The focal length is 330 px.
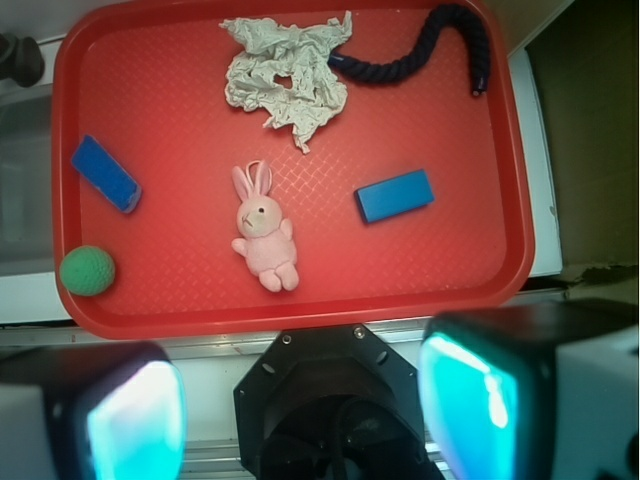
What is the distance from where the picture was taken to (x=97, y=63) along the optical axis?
0.310 m

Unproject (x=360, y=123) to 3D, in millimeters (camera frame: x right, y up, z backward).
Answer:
(54, 115, -310)

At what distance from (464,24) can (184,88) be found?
279 mm

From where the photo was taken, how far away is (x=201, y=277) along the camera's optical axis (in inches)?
11.84

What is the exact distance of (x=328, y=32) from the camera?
1.001 ft

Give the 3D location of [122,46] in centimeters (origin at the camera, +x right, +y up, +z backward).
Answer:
(-18.1, 19.8, -31.1)

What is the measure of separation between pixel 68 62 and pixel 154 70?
85 millimetres

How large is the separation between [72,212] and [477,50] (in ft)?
1.353

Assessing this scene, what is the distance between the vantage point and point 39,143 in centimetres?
31.7

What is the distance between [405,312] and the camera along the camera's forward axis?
0.930ft

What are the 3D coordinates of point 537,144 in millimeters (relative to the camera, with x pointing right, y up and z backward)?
(234, 101, -315)

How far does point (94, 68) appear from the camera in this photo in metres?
0.309

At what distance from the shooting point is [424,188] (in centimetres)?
29.9

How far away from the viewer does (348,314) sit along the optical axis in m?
0.281

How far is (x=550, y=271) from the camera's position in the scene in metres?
0.310

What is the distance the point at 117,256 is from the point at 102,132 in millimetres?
121

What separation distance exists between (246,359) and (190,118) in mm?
233

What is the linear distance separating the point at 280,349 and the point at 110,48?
33.6cm
